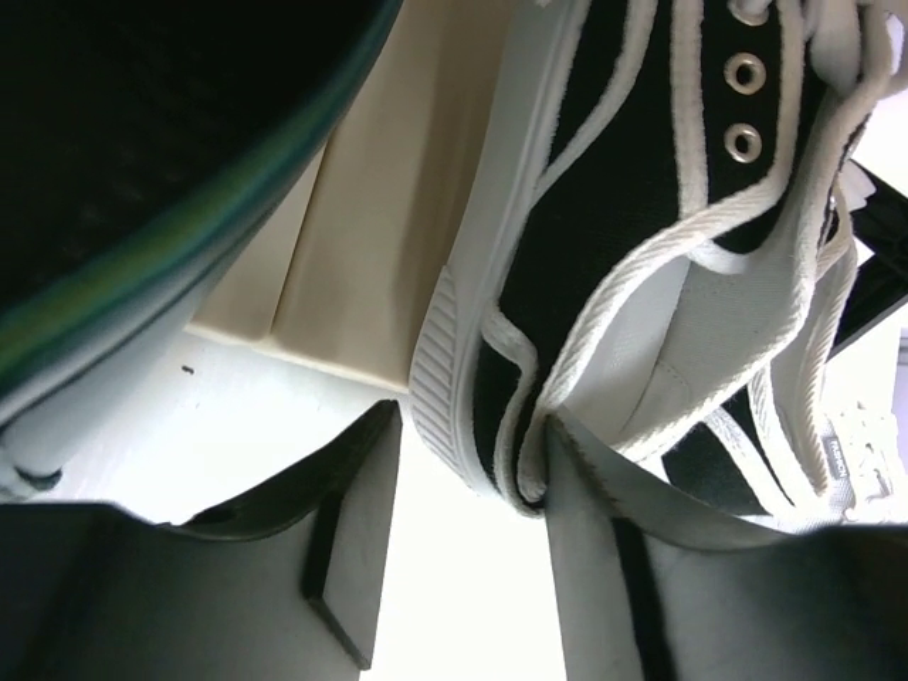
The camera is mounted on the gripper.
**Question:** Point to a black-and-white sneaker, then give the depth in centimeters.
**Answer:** (595,240), 12.2 cm

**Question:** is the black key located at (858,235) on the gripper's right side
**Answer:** This photo doesn't show any black key.

